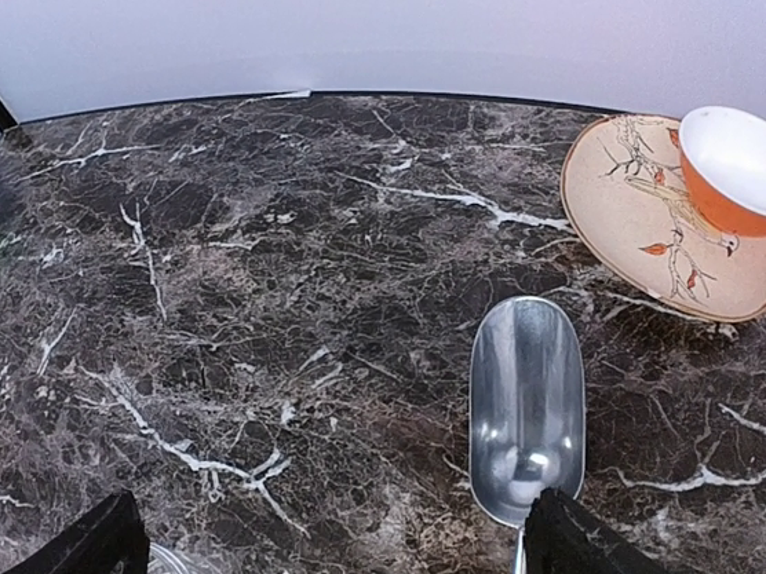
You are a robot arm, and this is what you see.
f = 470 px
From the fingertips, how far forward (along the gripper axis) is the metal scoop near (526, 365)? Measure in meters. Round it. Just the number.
0.12
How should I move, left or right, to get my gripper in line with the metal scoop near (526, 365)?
right
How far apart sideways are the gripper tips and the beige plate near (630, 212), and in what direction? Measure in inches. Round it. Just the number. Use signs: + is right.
9
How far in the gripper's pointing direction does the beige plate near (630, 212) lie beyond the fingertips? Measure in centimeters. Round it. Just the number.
23
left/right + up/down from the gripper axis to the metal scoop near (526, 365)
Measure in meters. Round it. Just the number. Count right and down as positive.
(0.09, 0.04)
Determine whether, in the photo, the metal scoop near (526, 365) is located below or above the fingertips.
above
